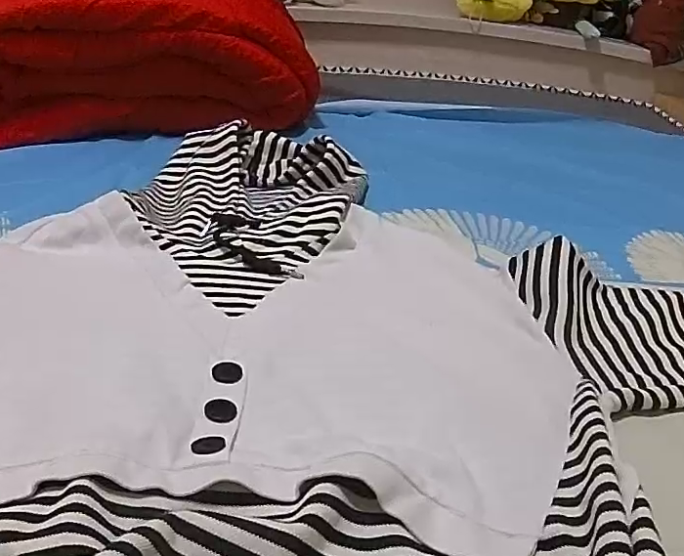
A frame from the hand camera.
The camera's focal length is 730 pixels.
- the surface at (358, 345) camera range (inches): 21
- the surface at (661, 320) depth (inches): 24
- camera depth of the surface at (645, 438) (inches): 18
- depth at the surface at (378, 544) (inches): 13
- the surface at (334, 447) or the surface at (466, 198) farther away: surface at (466, 198)
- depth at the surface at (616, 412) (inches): 19
